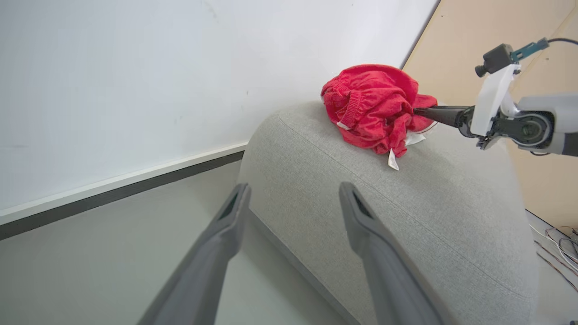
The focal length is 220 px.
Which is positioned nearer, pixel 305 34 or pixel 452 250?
pixel 452 250

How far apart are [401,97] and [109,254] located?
0.637 meters

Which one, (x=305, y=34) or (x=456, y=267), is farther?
(x=305, y=34)

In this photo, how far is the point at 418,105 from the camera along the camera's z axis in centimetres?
38.7

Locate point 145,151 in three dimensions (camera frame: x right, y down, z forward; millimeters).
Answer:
(-350, -49, 531)

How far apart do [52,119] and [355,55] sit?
100.4cm

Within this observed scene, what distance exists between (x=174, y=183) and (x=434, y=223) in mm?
633

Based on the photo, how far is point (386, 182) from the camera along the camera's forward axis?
1.144 feet

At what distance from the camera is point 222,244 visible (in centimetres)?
7.6

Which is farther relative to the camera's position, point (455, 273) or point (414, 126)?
point (414, 126)

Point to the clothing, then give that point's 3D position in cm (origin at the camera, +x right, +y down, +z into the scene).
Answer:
(375, 108), at (14.3, -10.5, 36.5)

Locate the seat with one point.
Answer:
[384,212]

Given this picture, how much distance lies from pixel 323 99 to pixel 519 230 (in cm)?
39.6

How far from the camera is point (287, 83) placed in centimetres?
75.5

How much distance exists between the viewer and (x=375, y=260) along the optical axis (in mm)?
70

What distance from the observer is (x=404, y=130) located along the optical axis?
0.356 metres

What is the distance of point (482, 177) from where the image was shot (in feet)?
1.354

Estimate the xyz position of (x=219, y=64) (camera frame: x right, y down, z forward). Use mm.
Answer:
(-169, -260, 531)

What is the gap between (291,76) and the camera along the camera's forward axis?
0.744m

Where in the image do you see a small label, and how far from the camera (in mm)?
[392, 160], 367 mm
